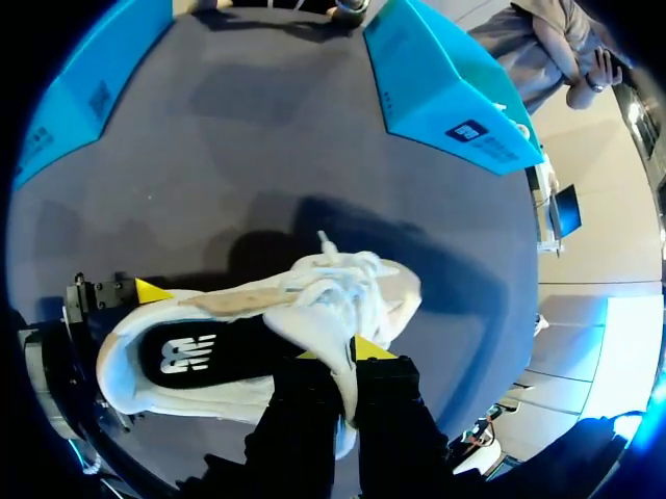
<question>The surface at (414, 150) or the surface at (286, 148), which one's closer?
A: the surface at (286, 148)
B: the surface at (414, 150)</question>
<answer>A</answer>
<question>Report the depth value at the surface at (307, 88).
A: 22.5 cm
B: 15.9 cm</question>
<answer>A</answer>
<question>Next: the surface at (428, 356) or the surface at (248, 280), which is closer to the camera?
A: the surface at (428, 356)
B: the surface at (248, 280)</question>
<answer>B</answer>
<question>Measure how far the surface at (248, 280) and the surface at (307, 88) are from each other.
A: 84.1 cm
B: 154.3 cm
C: 45.8 cm
D: 25.0 cm</question>
<answer>D</answer>
